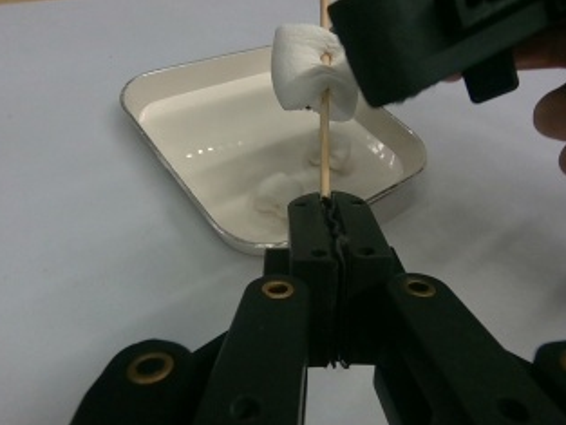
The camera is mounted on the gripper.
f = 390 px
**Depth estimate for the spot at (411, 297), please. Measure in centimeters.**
about 7.1 centimeters

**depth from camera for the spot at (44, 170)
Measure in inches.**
about 8.2 inches

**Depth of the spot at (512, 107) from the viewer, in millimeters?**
about 337 millimeters

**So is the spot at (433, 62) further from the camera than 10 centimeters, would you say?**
no

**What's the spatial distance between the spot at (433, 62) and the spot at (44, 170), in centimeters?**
about 20.4 centimeters

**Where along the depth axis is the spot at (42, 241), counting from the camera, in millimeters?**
about 183 millimeters

